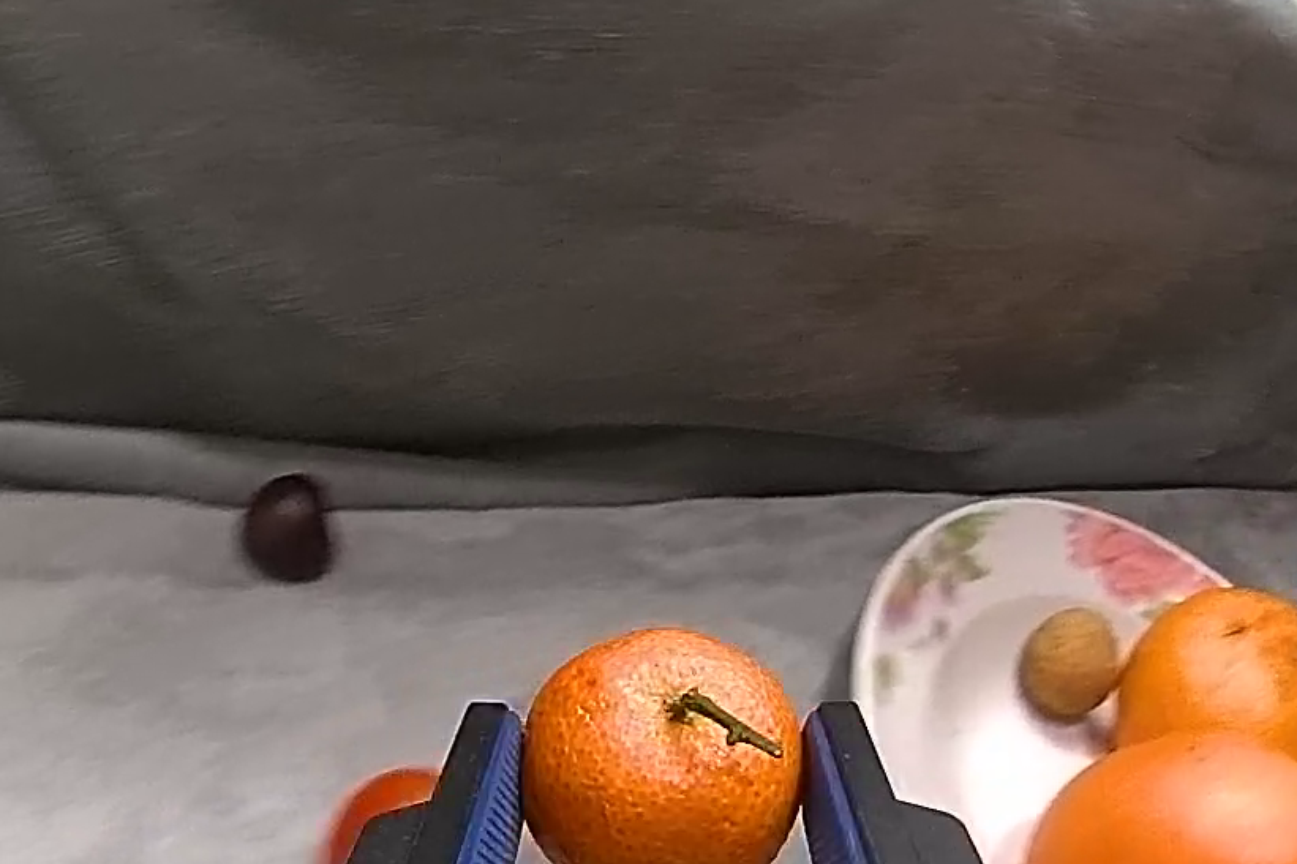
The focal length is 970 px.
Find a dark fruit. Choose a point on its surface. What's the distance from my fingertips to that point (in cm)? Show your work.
Where the fingertips would meet: at (661, 733), depth ≈ 13.1 cm
Dark fruit: at (291, 517), depth ≈ 20.9 cm
Ahead = object depth − fingertip depth = 20.9 − 13.1 = 7.8 cm
Right of the fingertips ≈ -8.4 cm
Down from the fingertips ≈ -2.6 cm
Distance = √(ahead² + right² + down²) = √(7.8² + (-8.4)² + (-2.6)²) = 11.8 cm
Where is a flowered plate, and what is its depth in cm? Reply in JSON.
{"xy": [950, 616], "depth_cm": 24.2}
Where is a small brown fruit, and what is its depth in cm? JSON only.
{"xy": [1073, 659], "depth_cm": 24.0}
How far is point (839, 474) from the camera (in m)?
0.294
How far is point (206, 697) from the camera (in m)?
0.186
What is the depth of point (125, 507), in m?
0.212
